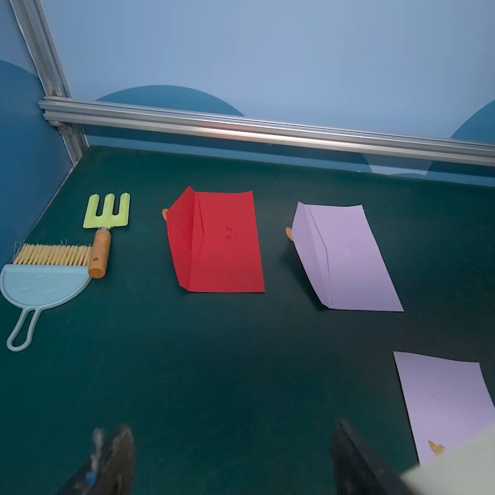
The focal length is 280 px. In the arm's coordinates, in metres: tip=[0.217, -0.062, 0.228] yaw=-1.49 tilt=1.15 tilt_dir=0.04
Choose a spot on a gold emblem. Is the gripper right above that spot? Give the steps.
Gold emblem: at (436, 448)
Going straight down, the gripper lands at: (215, 479)
Offset right in the image ~ 0.234 m
Offset up in the image ~ 0.024 m
Image right, in the arm's axes = (cos(yaw), sin(yaw)) = (cos(-1.49), sin(-1.49)) = (0.081, -0.997)
Image up, in the arm's axes = (-sin(yaw), cos(yaw)) = (0.997, 0.081)
Move = offset right * image right + offset up * image up = 0.234 * (0.081, -0.997) + 0.024 * (0.997, 0.081) = (0.043, -0.231) m
Target = tip + move = (0.217, -0.062) + (0.043, -0.231) = (0.260, -0.293) m
Length of the move = sqrt(0.043**2 + (-0.231)**2) = 0.235 m
Lined up (within 0.02 m)? 0.235 >= 0.02, so no
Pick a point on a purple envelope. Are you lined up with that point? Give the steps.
Purple envelope: at (442, 397)
Going straight down, the gripper lands at: (215, 479)
Offset right in the image ~ 0.264 m
Offset up in the image ~ 0.072 m
Image right, in the arm's axes = (cos(yaw), sin(yaw)) = (cos(-1.49), sin(-1.49)) = (0.081, -0.997)
Image up, in the arm's axes = (-sin(yaw), cos(yaw)) = (0.997, 0.081)
Move = offset right * image right + offset up * image up = 0.264 * (0.081, -0.997) + 0.072 * (0.997, 0.081) = (0.093, -0.257) m
Target = tip + move = (0.217, -0.062) + (0.093, -0.257) = (0.310, -0.319) m
Length of the move = sqrt(0.093**2 + (-0.257)**2) = 0.273 m
Lined up (within 0.02 m)? 0.273 >= 0.02, so no
